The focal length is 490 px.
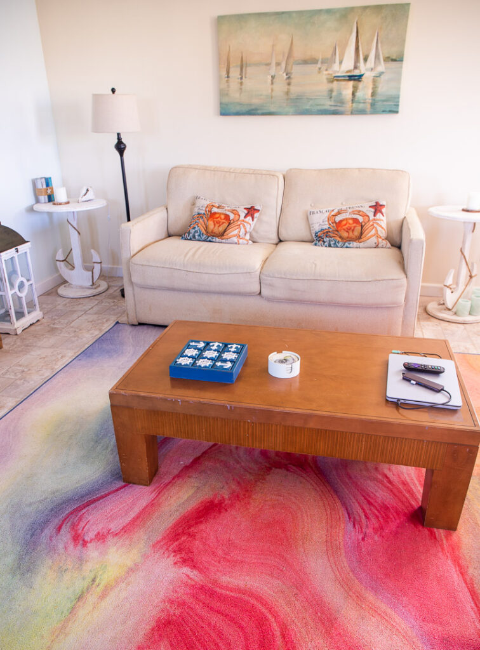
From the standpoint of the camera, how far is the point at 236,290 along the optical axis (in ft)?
9.06

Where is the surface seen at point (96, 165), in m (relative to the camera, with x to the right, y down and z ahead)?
(-1.08, -1.20, 3.69)

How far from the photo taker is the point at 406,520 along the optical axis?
5.24 feet

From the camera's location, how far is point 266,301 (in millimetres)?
2781

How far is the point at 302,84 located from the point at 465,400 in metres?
2.47

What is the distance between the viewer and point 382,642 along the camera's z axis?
4.02 feet

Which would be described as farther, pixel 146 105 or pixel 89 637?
pixel 146 105

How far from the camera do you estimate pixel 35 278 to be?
3.58 m

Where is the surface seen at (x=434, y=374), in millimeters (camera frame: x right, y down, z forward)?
(655, 168, 1638)

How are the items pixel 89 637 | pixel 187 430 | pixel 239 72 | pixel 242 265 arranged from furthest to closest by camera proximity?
pixel 239 72
pixel 242 265
pixel 187 430
pixel 89 637

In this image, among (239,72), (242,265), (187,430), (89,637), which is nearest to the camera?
(89,637)

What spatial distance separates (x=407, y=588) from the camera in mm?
1366

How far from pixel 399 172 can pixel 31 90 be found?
8.42ft

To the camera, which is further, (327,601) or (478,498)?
(478,498)

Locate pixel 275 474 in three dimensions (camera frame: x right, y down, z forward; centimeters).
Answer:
(13, 56, 181)

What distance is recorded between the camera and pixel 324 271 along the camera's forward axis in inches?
103

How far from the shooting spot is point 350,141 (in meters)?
3.25

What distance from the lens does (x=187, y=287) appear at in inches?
111

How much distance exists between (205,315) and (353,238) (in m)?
1.01

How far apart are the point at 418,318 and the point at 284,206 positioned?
113 cm

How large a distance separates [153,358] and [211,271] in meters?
1.02

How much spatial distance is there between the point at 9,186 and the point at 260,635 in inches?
120

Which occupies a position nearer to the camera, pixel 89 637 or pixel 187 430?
pixel 89 637
